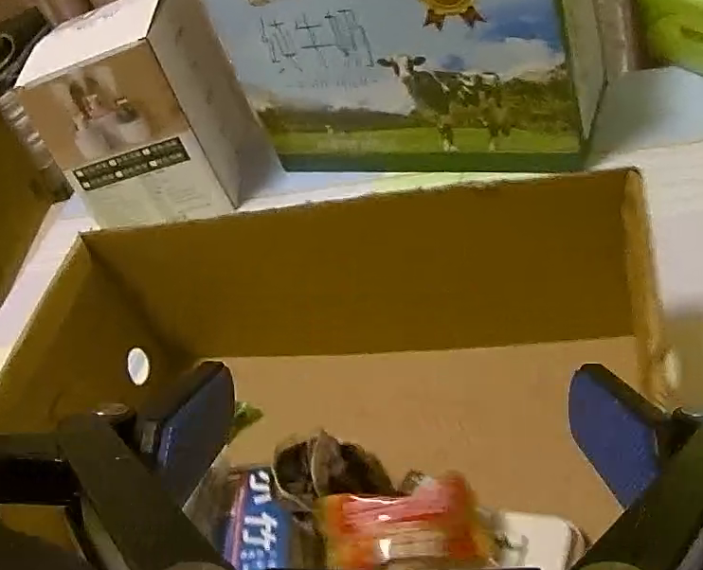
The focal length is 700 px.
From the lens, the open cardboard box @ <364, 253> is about 15.4 inches away.
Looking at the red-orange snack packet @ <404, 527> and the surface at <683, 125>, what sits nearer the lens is the red-orange snack packet @ <404, 527>.
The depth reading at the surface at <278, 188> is 25.0 inches.
